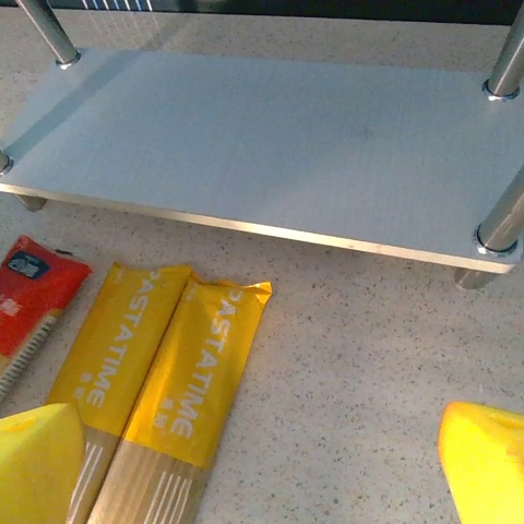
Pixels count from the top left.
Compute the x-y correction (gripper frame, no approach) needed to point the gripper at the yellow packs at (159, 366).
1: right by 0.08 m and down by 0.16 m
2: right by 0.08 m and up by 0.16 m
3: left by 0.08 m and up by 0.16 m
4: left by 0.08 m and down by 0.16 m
4
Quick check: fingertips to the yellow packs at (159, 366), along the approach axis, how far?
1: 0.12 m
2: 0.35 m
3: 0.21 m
3
